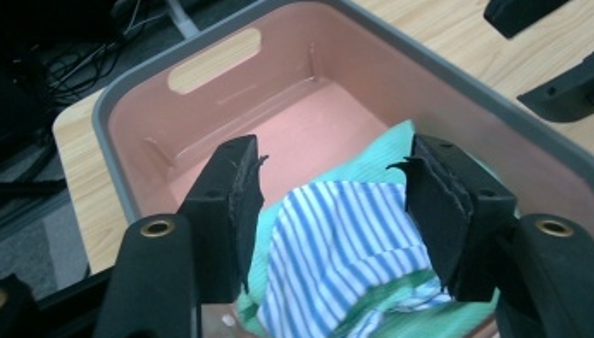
is the surface at column 198, row 116 nearer to camera compared to the surface at column 150, row 47
Return a boolean. -> true
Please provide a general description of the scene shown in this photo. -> A pinkish plastic bin with a grey rim rests on a light wood-patterned table and holds a blue and white striped cloth together with a green one. Black gripper fingers extend over the bin from the bottom of the picture. Dark cables are visible beyond the table at the upper left.
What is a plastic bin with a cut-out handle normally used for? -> Storing and carrying items
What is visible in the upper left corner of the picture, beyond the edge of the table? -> Tangled cables
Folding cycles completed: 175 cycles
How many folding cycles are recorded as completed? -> A total of 175 folding cycles are recorded as completed.
